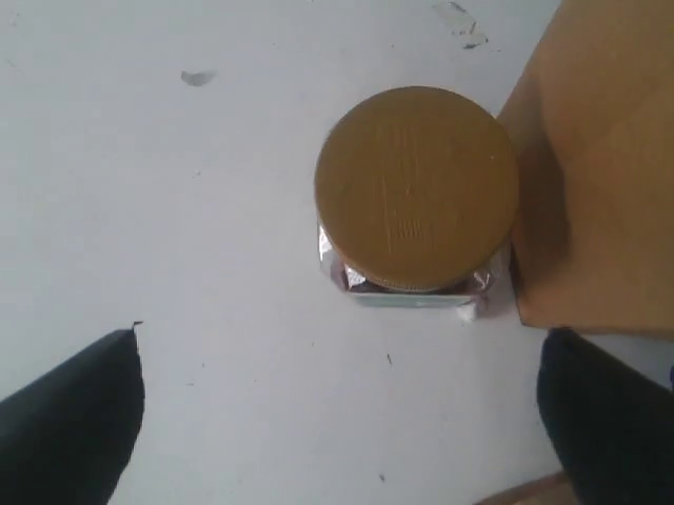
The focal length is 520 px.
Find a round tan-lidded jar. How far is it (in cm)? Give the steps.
Location: (415, 181)
Edges: (416, 87), (416, 290)
Apparent size = 290 − 87 = 203 px
Actual size ≈ 9.9 cm
Distance = focal length × actual size ÷ apparent size = 520 × 9.9 ÷ 203 = 25.4 cm
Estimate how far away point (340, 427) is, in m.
0.36
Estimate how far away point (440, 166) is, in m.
0.24
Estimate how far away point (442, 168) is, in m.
0.24
